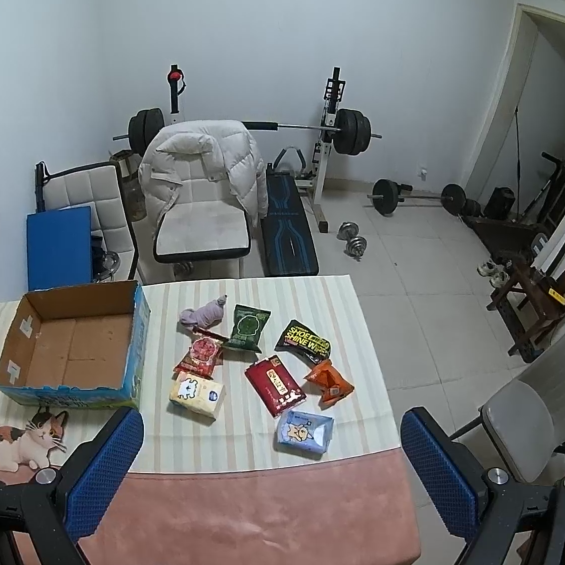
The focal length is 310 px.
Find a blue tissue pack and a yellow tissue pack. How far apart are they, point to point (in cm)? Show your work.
Blue tissue pack: pixel (304, 431), depth ≈ 52.9 cm
Yellow tissue pack: pixel (196, 394), depth ≈ 53.6 cm
Difference across the image ≈ 20.6 cm
Depth difference = 53.6 − 52.9 = 0.7 cm
Total distance = √(difference across the image² + depth difference²) = √(20.6² + 0.7²) = 20.6 cm
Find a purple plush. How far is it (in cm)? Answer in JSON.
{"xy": [203, 313], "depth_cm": 65.1}
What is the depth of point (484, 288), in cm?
182.2
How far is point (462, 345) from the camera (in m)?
1.521
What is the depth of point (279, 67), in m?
1.494
